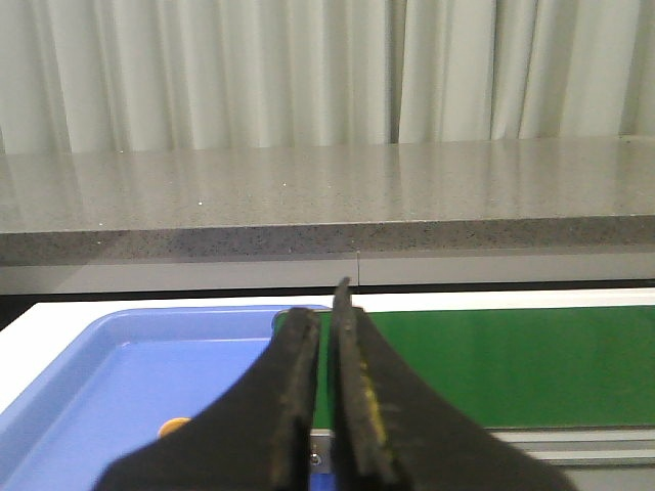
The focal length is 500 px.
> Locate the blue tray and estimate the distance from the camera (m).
<123, 377>, 0.48 metres
